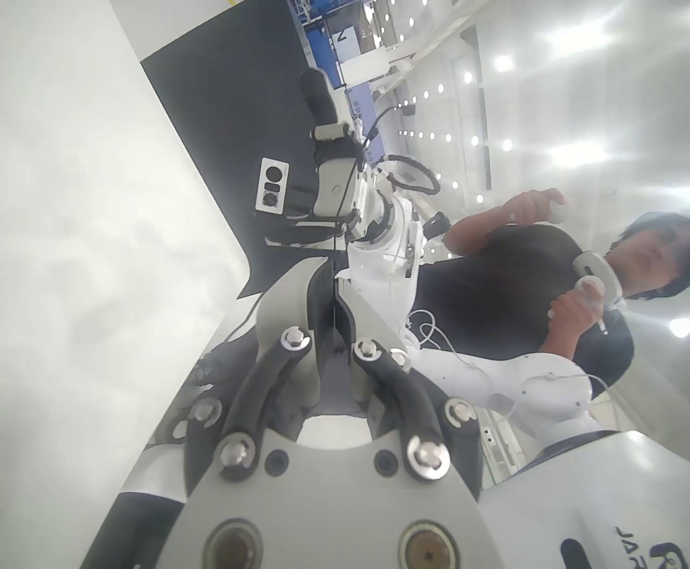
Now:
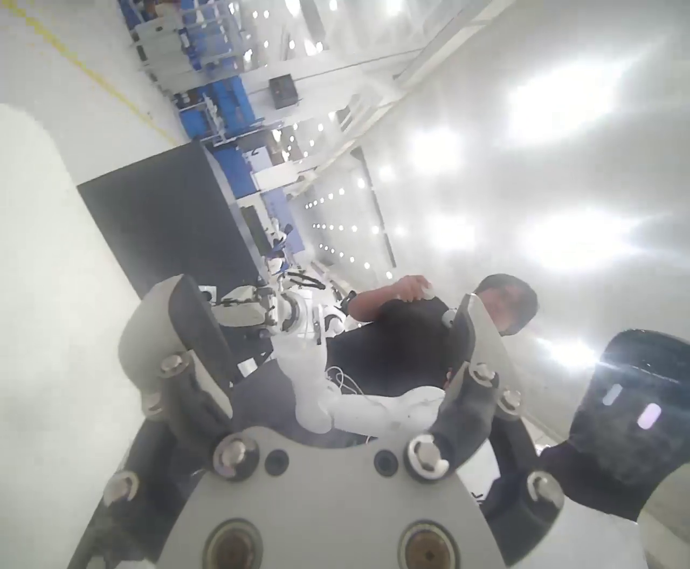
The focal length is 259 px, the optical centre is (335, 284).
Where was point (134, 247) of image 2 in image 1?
[207, 137]
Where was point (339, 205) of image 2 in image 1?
[435, 107]
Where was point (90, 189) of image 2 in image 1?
[154, 61]
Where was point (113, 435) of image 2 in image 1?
[180, 347]
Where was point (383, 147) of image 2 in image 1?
[504, 27]
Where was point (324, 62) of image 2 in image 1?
out of view
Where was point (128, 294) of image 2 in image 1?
[197, 189]
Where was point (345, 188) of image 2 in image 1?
[446, 84]
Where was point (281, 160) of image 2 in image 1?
[372, 47]
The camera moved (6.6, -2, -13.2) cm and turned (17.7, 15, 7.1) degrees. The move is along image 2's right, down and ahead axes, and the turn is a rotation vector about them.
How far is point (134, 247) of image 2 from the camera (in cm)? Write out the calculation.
Same point in image 1: (207, 137)
Lens distortion: too large to triangulate
Depth by eye: about 78.1 cm
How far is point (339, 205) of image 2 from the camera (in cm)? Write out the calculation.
Same point in image 1: (435, 107)
Lens distortion: small
Corrected for the turn = (435, 107) rotated by (-17.7, -15, -7.1) degrees = (340, 207)
Disparity in y = 207 - 205 = 2 px, too small to triangulate
Depth by eye: about 739.7 cm
